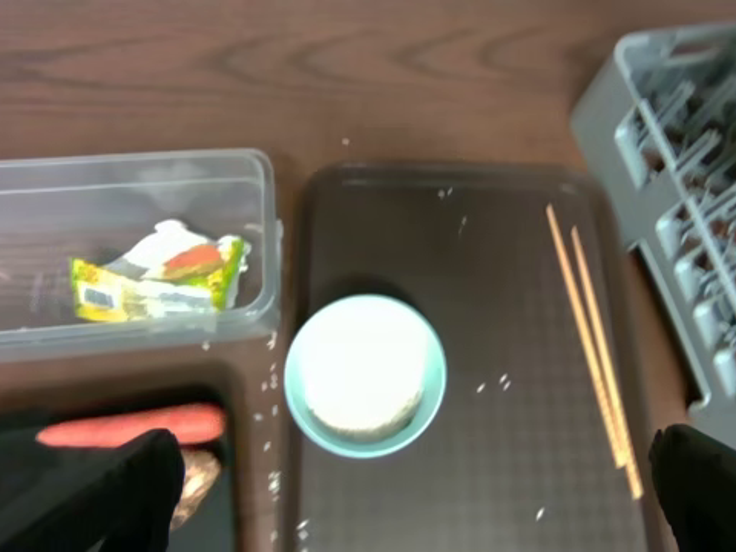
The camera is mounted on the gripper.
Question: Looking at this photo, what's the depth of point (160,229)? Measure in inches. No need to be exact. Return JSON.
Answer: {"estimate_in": 17}

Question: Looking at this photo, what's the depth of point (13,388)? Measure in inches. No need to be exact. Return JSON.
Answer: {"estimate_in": 17}

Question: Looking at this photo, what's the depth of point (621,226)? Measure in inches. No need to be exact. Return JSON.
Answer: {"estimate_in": 18}

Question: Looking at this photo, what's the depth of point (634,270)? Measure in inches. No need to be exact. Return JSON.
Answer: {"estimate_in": 18}

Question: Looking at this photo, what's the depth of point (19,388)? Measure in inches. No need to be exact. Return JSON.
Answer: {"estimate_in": 17}

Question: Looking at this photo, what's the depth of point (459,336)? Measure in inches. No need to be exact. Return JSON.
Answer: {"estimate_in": 17}

